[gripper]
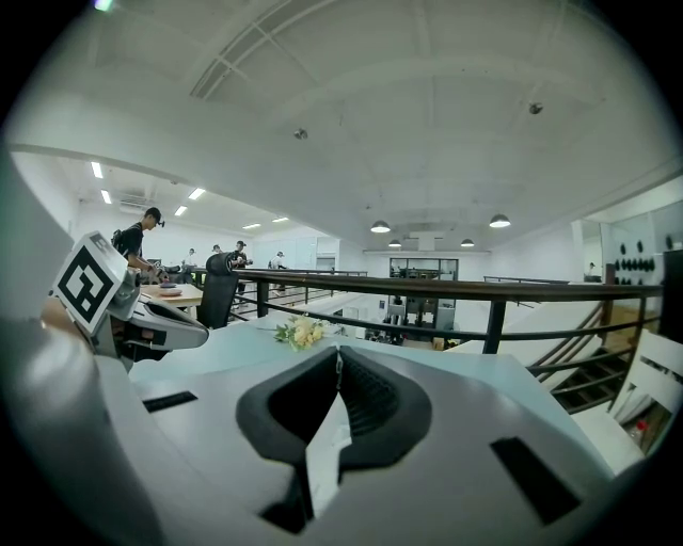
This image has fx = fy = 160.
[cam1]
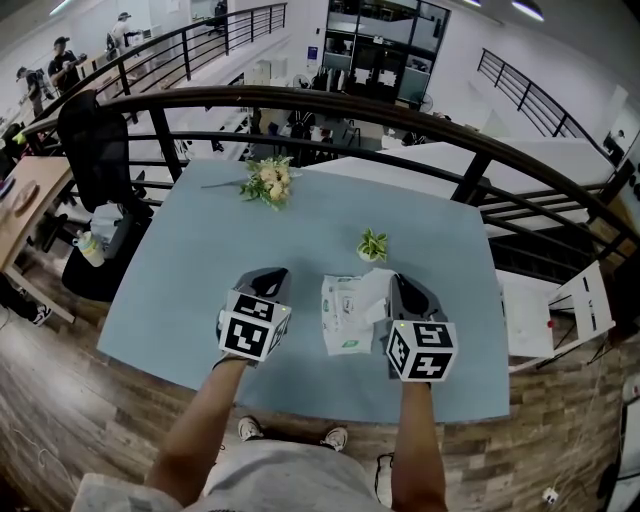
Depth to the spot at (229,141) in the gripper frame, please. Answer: 1.72 m.
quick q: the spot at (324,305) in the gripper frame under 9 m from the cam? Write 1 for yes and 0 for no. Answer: 1
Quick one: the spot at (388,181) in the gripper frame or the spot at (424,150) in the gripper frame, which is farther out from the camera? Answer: The spot at (388,181) in the gripper frame.
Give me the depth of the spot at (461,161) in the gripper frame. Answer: 2.53 m.
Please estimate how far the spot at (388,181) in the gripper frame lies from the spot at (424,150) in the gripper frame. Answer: 1.18 m.
